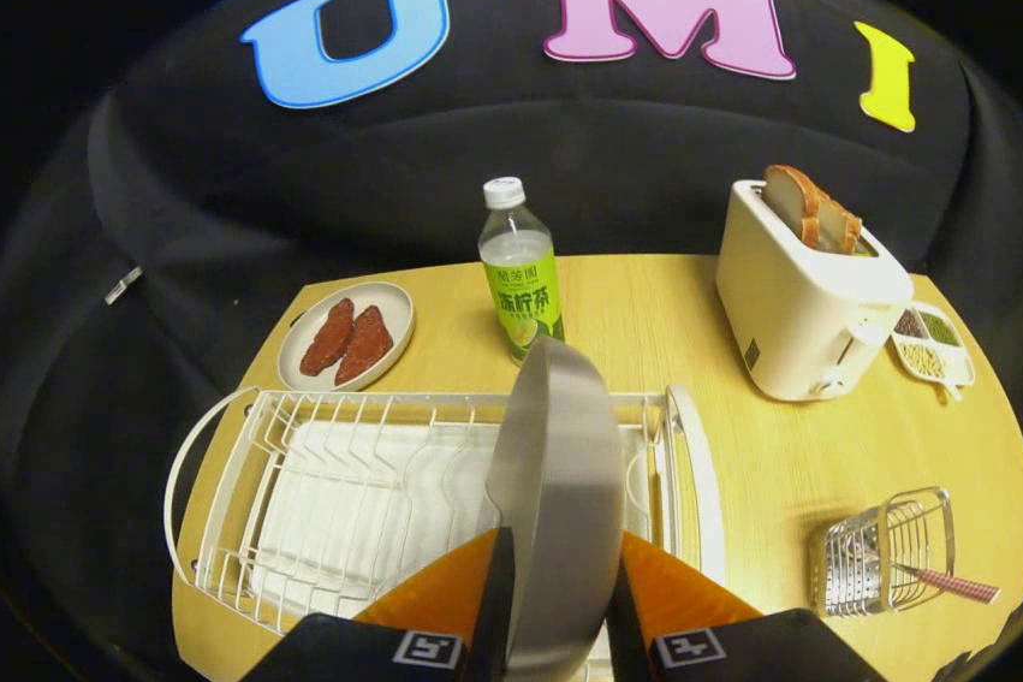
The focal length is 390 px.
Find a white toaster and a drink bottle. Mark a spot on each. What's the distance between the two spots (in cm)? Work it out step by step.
White toaster: pixel (803, 300), depth: about 25.0 cm
Drink bottle: pixel (519, 272), depth: about 29.3 cm
Difference across the image: about 21.5 cm
Depth difference = 29.3 - 25.0 = 4.3 cm
Straight-line distance = sqrt(difference across the image^2 + depth difference^2) = sqrt(21.5^2 + 4.3^2) = 21.9 cm
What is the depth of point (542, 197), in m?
0.50
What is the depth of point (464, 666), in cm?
6.0
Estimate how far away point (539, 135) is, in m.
0.41
